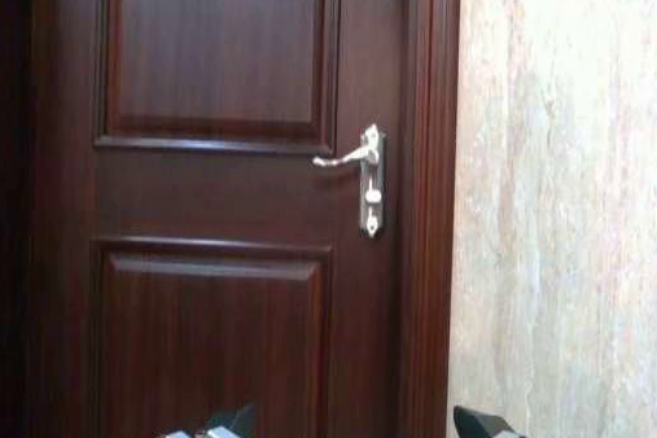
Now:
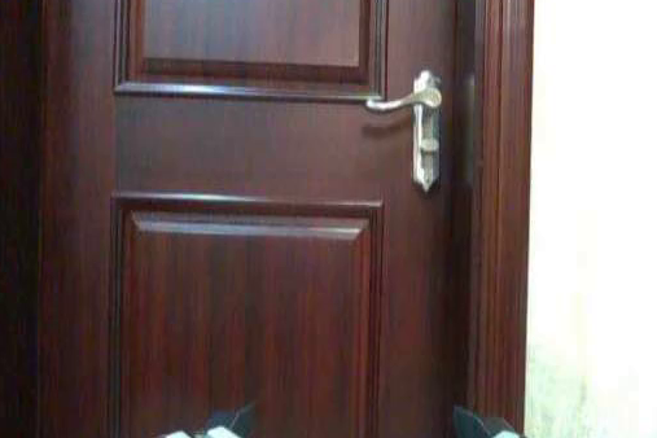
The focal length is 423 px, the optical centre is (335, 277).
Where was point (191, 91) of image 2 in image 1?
[162, 145]
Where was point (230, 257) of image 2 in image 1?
[196, 293]
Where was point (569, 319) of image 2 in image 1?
[490, 358]
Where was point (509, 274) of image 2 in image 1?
[434, 318]
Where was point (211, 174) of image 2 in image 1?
[180, 219]
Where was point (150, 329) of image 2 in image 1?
[126, 357]
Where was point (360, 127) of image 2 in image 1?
[313, 179]
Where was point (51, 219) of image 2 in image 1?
[39, 258]
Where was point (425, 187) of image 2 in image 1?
[370, 233]
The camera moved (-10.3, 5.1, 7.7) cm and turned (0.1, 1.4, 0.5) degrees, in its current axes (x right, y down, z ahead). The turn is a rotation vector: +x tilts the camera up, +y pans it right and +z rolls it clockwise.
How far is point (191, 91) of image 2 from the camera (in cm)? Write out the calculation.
In image 1: (162, 145)
Lens distortion: small, but non-square pixels can throw off triangulation
Estimated depth ≈ 69.7 cm
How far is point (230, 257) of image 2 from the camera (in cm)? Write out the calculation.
In image 1: (196, 293)
Lens distortion: small
Corrected for the turn = (196, 293) rotated by (-0.1, -1.4, -0.5) degrees = (185, 295)
Parallax in x = 185 - 230 = -45 px
Pixels from centre = 185 - 335 = -150 px
Depth = (focal length * move right - pixels from centre * move ahead) / parallax = (423 * (-10.3) - (-150) * 7.7) / (-45) = (-4356.9 - (-1155)) / (-45) = -3201.9 / (-45) = 71.2 cm
